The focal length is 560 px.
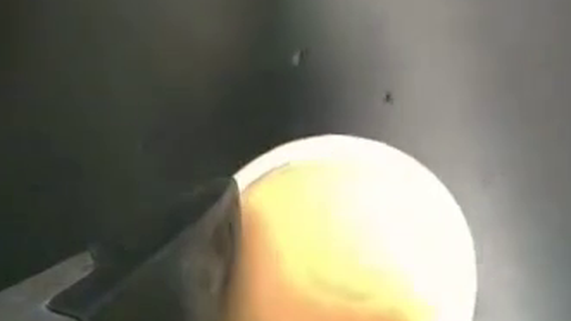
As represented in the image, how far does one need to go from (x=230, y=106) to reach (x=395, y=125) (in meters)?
0.075

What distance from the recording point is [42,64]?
279 millimetres

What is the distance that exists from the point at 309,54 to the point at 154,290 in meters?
0.193

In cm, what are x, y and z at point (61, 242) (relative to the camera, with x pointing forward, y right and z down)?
(24.7, -9.0, 3.2)

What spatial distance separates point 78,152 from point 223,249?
177mm

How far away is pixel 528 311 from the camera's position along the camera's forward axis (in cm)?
20.6

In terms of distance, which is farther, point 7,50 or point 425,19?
point 7,50

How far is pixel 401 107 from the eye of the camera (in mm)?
242

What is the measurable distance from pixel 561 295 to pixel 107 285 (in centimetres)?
18.8

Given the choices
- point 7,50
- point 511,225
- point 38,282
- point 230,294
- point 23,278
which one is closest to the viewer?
point 38,282

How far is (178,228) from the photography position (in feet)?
0.289

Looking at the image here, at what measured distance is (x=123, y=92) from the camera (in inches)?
10.52

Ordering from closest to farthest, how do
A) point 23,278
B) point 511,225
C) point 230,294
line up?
point 230,294 → point 511,225 → point 23,278

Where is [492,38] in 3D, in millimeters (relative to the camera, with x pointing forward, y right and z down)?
(245, 96, -56)

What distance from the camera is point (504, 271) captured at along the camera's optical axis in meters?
0.212

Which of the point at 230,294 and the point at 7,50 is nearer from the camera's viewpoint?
the point at 230,294

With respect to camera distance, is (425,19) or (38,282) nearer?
(38,282)

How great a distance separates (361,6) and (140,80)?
109 mm

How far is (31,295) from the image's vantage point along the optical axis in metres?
0.070

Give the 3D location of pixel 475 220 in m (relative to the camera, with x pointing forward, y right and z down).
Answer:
(0.220, 0.077, 0.024)

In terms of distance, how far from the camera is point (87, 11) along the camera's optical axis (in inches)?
11.28

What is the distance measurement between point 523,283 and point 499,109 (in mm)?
74

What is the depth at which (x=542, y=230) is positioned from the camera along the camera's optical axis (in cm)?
21.4
